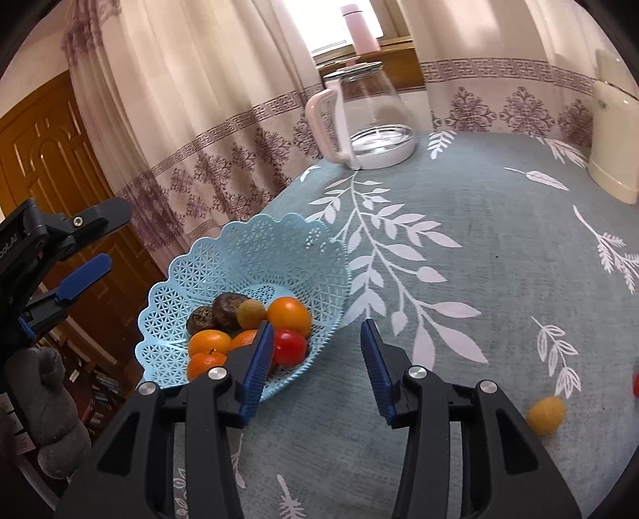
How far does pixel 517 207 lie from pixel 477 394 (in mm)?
272

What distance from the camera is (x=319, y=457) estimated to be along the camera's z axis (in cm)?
12.9

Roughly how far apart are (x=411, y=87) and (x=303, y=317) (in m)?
0.601

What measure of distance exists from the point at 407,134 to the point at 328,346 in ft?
1.358

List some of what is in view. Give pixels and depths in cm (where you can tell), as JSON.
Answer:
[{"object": "light blue lattice basket", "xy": [256, 256], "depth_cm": 28.4}, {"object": "red tomato", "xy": [290, 346], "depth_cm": 16.7}, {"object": "pink handle", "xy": [317, 128], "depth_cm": 36.0}, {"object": "small yellow fruit", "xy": [545, 414]}, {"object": "red fruit", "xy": [636, 384]}, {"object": "cream canister", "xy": [615, 132]}]

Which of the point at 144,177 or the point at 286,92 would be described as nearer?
the point at 286,92

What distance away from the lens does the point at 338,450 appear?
0.422 feet

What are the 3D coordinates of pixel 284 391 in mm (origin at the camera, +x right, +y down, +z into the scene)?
(-26, 101, 176)

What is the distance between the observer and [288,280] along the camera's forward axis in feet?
0.874

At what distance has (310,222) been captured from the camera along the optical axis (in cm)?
24.6

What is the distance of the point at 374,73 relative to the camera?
315 mm

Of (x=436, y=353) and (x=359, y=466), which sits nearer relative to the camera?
(x=359, y=466)

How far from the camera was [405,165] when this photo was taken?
1.263ft

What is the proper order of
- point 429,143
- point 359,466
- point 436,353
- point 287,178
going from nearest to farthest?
point 359,466
point 436,353
point 429,143
point 287,178

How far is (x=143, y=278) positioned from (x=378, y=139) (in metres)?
1.807

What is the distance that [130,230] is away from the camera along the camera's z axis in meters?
1.366

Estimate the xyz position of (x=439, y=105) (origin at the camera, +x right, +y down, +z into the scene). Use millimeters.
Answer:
(273, -352, 415)

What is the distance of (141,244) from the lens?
1453 mm
